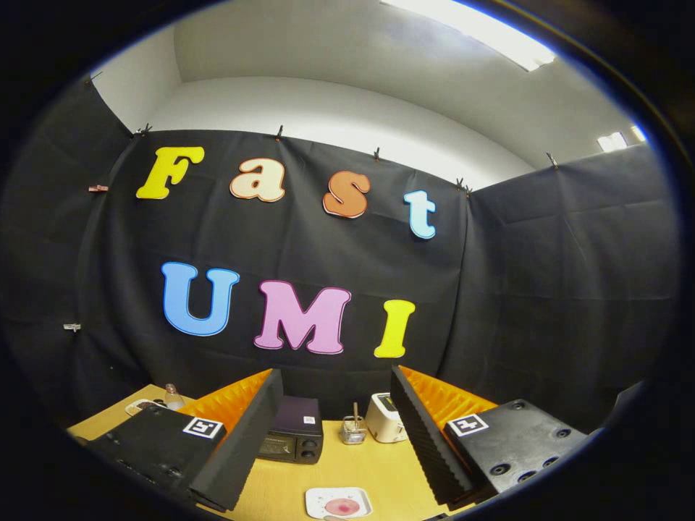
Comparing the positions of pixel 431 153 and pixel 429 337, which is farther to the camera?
pixel 431 153

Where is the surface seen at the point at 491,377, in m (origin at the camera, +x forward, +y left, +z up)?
(0.833, -0.690, -0.618)

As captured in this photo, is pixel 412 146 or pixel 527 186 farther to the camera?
pixel 412 146

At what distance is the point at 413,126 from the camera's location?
166.9 cm

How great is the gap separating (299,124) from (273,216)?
970mm

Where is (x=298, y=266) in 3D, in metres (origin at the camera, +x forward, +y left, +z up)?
(0.907, 0.189, -0.027)

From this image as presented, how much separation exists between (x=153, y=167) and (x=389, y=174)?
118.9cm

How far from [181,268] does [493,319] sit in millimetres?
1416

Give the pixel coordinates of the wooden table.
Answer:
(376, 471)

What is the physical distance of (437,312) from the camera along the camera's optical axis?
3.451 feet

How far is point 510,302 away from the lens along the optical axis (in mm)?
919

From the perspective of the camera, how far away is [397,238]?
41.87 inches

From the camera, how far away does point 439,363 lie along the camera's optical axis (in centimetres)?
101.7

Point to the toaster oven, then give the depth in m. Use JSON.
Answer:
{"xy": [292, 438], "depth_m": 0.407}

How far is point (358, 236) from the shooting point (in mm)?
1009

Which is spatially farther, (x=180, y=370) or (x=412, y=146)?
(x=412, y=146)

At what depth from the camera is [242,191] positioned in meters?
0.877

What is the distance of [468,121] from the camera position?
193.3cm

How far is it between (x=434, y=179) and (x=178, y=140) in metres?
1.401
